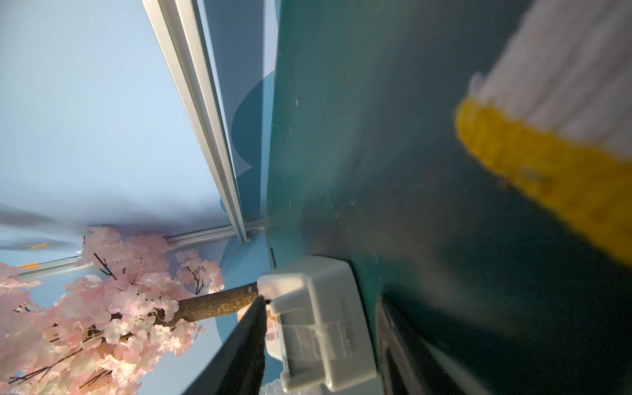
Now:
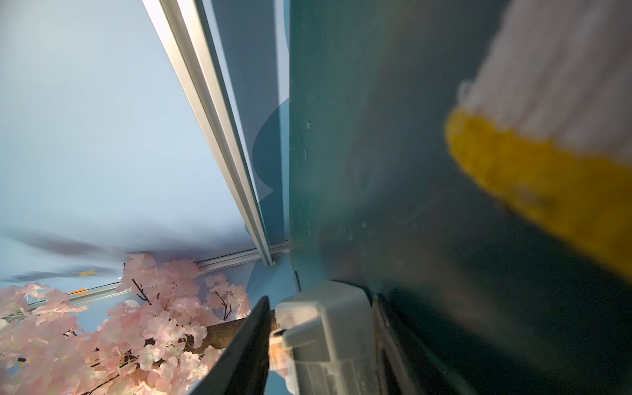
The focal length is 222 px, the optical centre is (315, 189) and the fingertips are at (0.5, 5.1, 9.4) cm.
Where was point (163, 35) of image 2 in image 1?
out of view
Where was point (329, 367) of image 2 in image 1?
[316, 328]
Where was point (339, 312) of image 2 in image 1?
[325, 282]
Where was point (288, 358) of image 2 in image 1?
[275, 324]
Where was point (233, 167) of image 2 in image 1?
[212, 139]
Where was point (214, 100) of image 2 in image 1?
[197, 67]
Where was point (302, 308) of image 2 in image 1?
[287, 279]
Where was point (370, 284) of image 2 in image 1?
[354, 257]
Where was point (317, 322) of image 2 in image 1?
[304, 291]
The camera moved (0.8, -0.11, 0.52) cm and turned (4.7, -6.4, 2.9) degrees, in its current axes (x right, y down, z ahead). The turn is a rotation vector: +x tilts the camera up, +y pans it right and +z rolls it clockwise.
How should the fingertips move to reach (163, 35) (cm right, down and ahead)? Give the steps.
Match in image 1: out of view, so can't triangulate
Estimated depth: about 16.3 cm
Right of the camera: about -11.2 cm
Down from the camera: about -10.6 cm
Offset = (right, down, depth) - fingertips = (-11.2, -10.6, 16.3) - (0.5, 5.1, 9.4) = (-11.7, -15.7, 6.9) cm
Between the fingers? no
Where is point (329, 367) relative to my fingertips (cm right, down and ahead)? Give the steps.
Match in image 1: (316, 328)
Lens distortion: small, but non-square pixels can throw off triangulation
Estimated depth: about 9.3 cm
Right of the camera: about 0.6 cm
Down from the camera: about 7.0 cm
Offset = (right, down, depth) - fingertips = (0.6, 7.0, 9.3) - (0.5, 5.1, 9.4) = (0.1, 1.9, -0.1) cm
Between the fingers? maybe
